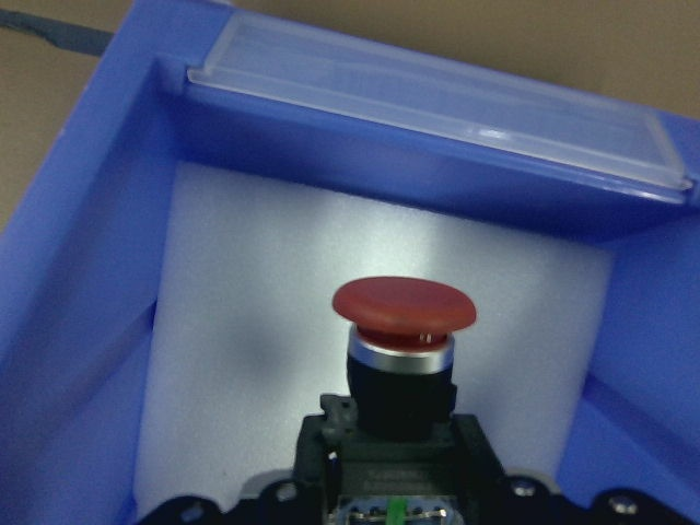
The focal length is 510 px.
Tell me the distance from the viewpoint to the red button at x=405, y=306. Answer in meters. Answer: That's 0.132 m.
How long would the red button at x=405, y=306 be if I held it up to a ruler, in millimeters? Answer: Roughly 39 mm at its longest.
